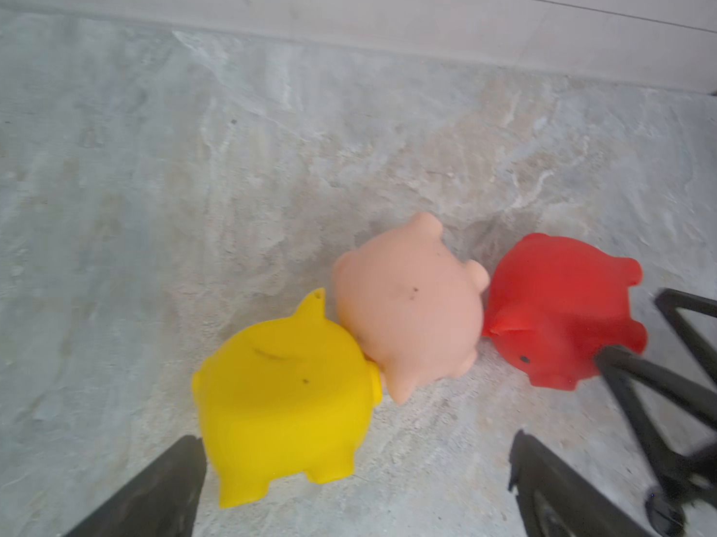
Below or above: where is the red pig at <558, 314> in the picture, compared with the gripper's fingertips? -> above
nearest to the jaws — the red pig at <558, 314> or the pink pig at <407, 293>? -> pink pig
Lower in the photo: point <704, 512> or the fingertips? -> point <704, 512>
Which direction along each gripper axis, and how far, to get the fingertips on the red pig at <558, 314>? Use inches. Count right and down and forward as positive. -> (5.8, 2.2, 5.4)
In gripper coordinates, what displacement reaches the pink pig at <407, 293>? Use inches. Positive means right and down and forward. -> (1.2, 1.1, 4.7)
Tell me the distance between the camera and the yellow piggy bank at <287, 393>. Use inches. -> 7.0
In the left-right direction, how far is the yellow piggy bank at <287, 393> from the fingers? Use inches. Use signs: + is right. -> -1.6
